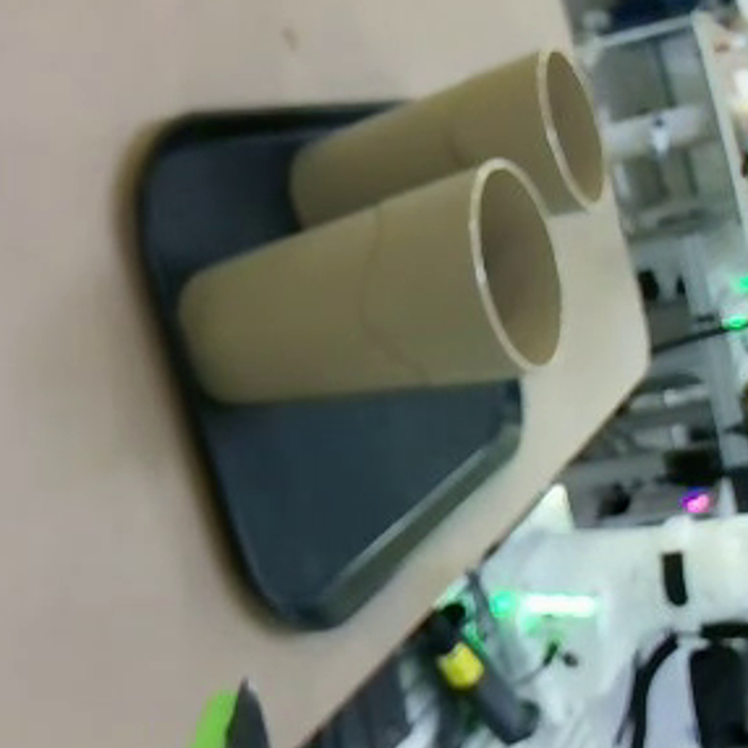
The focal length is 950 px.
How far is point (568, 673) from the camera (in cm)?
96.1
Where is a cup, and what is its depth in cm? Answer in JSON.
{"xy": [432, 286], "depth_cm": 34.5}
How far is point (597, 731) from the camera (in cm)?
113.6
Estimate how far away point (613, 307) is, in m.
0.985
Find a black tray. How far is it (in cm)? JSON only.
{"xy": [333, 487], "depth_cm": 50.5}
